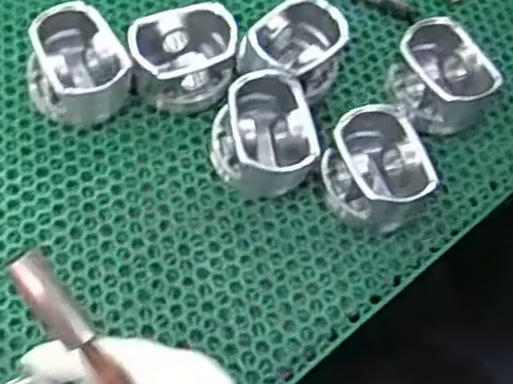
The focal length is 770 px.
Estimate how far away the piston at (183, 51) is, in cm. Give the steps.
Opposite edges: (185, 6), (185, 114)
Actual size ≈ 8.0 cm
Size in the image = 114 − 6 = 108 px
Depth = focal length × actual size ÷ size in the image = 770 × 8.0 ÷ 108 = 57.0 cm
